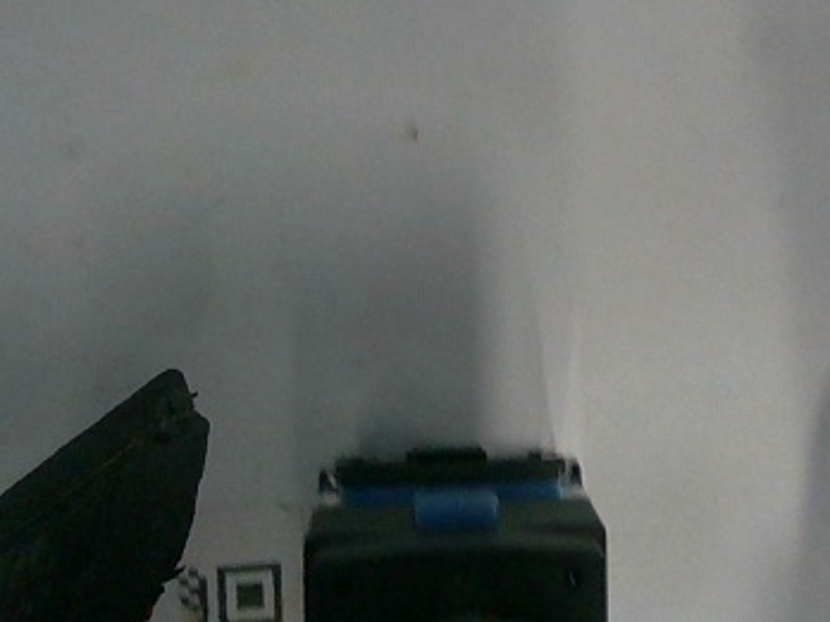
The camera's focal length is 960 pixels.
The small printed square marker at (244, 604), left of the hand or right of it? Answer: left
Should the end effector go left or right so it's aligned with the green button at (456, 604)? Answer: left
